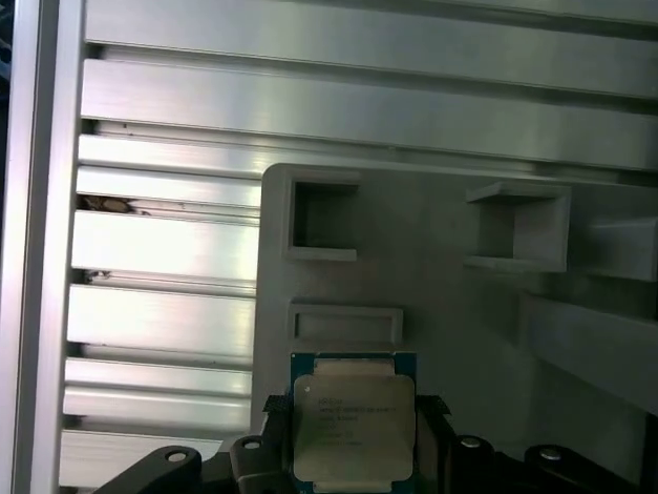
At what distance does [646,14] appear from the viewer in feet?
0.736

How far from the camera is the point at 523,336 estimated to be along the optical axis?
216 mm

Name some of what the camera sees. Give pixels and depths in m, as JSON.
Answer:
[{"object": "cpu", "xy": [354, 425], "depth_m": 0.139}, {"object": "grey plastic tray", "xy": [444, 308], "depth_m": 0.219}]

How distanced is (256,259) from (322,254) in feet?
0.183

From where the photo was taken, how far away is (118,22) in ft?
0.707

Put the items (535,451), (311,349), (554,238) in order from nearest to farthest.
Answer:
(535,451), (554,238), (311,349)

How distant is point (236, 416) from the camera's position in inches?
8.82

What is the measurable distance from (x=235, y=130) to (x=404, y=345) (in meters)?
0.143

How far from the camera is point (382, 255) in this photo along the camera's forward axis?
21.7 cm

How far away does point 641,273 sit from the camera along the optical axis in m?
0.186

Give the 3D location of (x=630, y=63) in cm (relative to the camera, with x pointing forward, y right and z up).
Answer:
(22.5, 16.4, 10.0)

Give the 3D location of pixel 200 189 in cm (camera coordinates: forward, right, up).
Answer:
(22.0, -6.8, 3.0)

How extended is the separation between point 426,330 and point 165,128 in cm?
17.5

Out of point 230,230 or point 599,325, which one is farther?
point 230,230

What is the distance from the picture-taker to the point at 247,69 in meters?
0.219

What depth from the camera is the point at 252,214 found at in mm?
222

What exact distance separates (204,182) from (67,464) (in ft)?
0.558

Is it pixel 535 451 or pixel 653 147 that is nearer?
pixel 535 451
